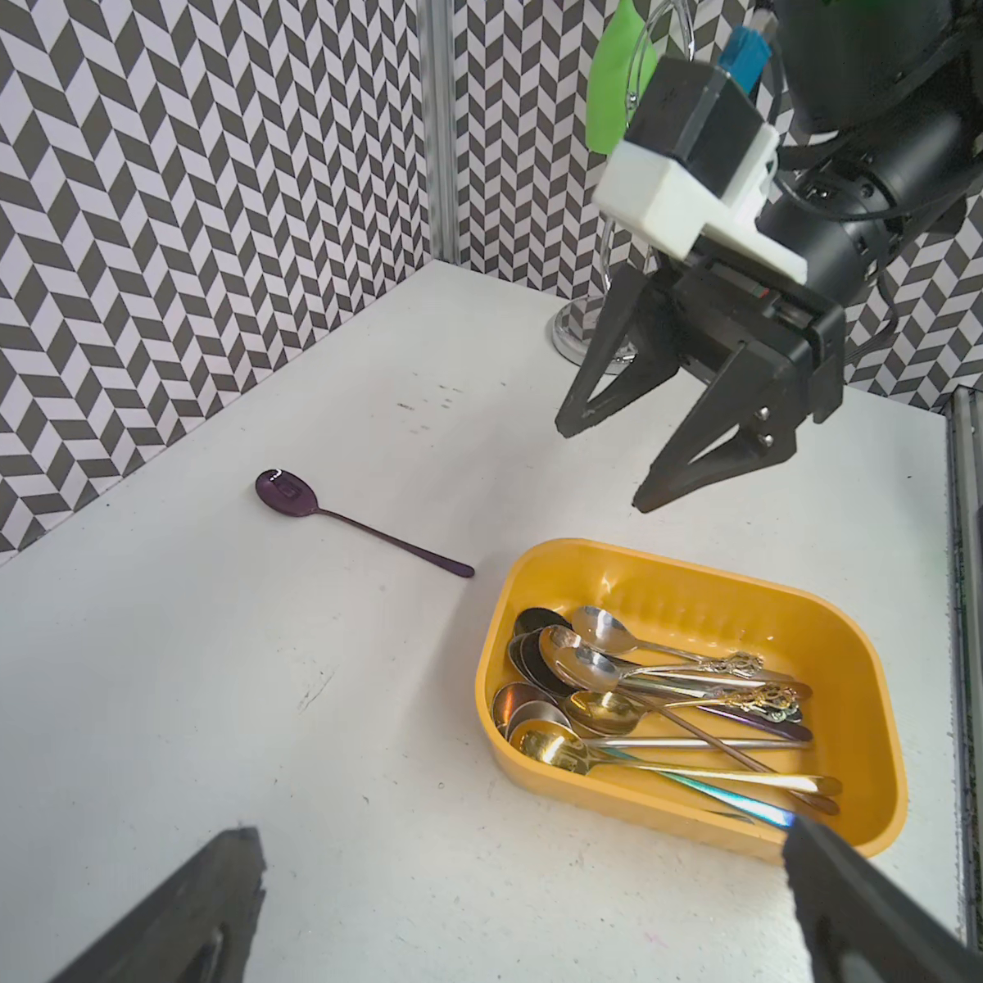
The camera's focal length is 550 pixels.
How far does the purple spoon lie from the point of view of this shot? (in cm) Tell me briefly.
Seen from the camera, the purple spoon lies at a depth of 49.4cm.

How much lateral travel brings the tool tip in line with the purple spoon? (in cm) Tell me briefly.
Relative to the jaws, the side-to-side position of the purple spoon is 17.6cm left.

